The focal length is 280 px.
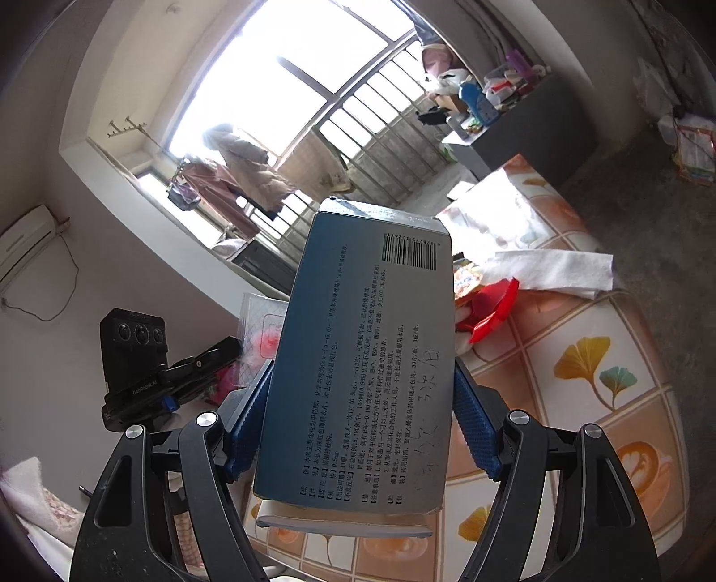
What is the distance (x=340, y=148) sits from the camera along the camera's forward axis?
2.103 m

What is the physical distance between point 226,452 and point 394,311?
79 millimetres

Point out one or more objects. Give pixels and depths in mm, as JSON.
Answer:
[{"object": "blue box", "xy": [358, 358], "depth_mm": 98}]

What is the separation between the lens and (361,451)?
0.085 meters

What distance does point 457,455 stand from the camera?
200 millimetres

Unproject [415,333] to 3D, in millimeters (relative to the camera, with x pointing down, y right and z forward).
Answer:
(15, 19, 104)

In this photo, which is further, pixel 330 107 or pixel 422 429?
pixel 330 107

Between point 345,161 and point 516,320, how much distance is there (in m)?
2.280

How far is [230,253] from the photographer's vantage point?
6.853 feet

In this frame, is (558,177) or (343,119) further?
(343,119)

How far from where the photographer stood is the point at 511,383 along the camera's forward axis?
203 millimetres

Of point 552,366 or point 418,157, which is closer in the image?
point 552,366

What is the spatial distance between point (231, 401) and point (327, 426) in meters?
0.036

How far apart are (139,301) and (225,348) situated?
1.531 meters

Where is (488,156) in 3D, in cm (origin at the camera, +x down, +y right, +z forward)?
(-50.7, 44.8, 83.9)

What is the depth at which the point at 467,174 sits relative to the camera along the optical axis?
1655 millimetres

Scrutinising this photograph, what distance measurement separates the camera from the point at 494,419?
73 mm

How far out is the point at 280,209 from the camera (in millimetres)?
2226
